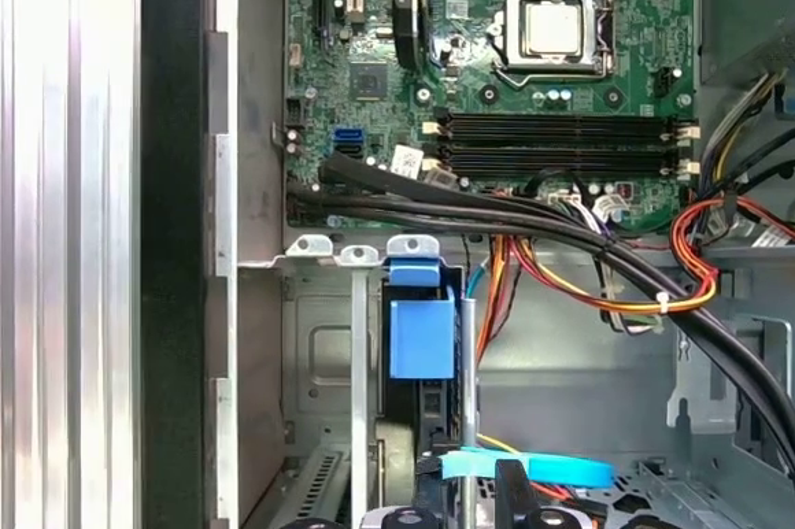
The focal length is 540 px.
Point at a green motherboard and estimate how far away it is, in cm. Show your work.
Position in the image: (348, 82)
Edges: (288, 57), (692, 57)
Apparent size = 692 - 288 = 404 px
Real size ≈ 24.3 cm
Distance = focal length · real size / apparent size = 540 · 24.3 / 404 = 32.5 cm
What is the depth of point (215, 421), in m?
0.169
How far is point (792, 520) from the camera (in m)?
0.242
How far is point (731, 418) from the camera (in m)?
0.285
